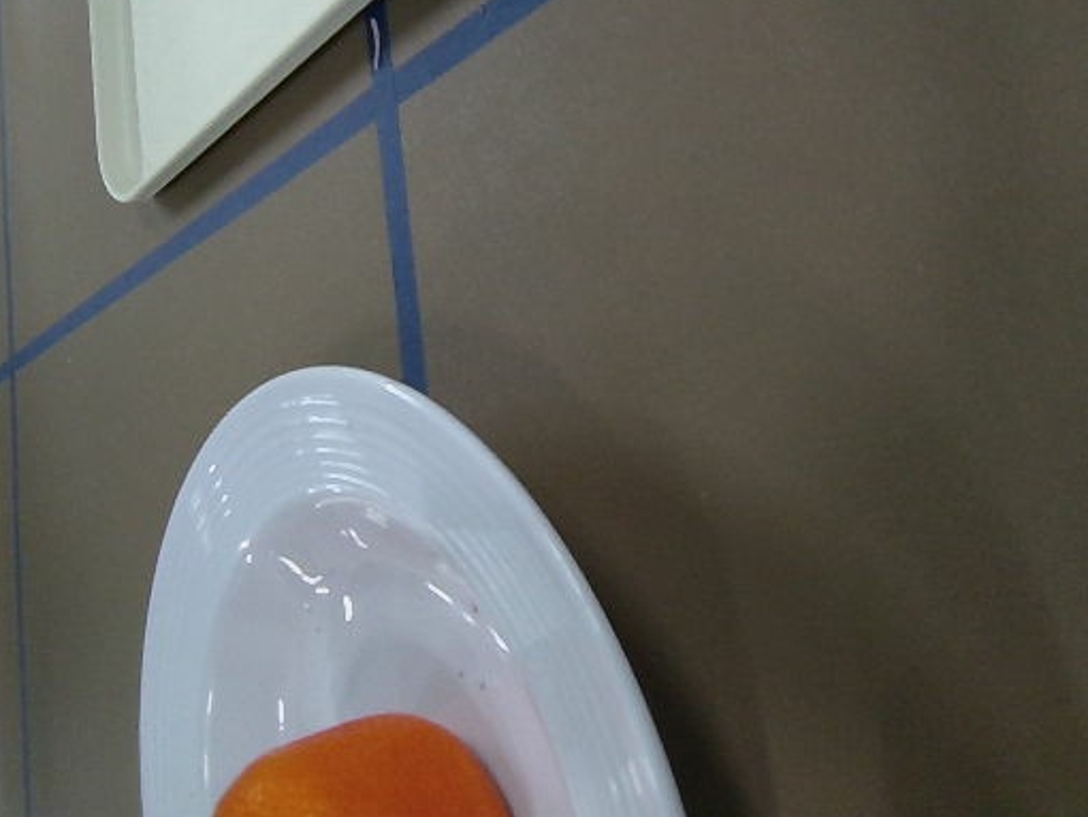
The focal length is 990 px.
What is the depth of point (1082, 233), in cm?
13.6
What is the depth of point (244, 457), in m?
0.259
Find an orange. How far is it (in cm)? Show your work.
Location: (378, 783)
Edges: (231, 786), (496, 786)
Apparent span = 496 − 231 = 265 px
True span ≈ 5.7 cm
Depth = focal length × true span / apparent span = 990 × 5.7 / 265 = 21.3 cm
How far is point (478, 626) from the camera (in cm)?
22.2
